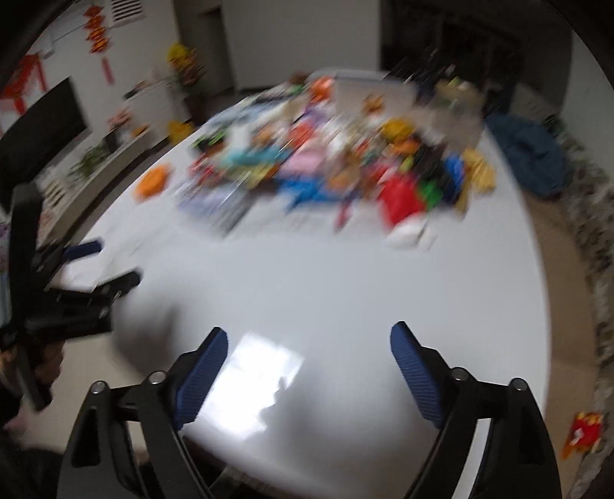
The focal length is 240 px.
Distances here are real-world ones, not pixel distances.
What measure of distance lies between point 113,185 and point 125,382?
8.624 feet

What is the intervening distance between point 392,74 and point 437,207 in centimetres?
37.0

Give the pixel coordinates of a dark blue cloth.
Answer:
[530,154]

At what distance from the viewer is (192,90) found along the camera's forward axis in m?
1.980

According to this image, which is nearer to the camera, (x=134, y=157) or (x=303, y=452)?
(x=303, y=452)

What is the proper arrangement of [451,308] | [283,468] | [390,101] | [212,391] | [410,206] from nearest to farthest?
1. [283,468]
2. [212,391]
3. [451,308]
4. [410,206]
5. [390,101]

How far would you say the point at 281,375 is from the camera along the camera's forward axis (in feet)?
0.603

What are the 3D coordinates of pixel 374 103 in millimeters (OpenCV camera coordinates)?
(130, -325, 376)

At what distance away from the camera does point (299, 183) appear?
0.924ft

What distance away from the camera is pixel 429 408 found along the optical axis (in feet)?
0.210

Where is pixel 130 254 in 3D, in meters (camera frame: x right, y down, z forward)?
(-0.266, -0.018, 0.276)

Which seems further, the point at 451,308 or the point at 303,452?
the point at 451,308

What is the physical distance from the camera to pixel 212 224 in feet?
0.957

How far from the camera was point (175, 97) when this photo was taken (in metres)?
1.961

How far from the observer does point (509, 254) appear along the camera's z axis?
23.6cm

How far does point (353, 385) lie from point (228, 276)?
0.165m

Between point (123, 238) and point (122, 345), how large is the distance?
0.191 meters

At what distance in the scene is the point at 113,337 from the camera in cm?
20.2
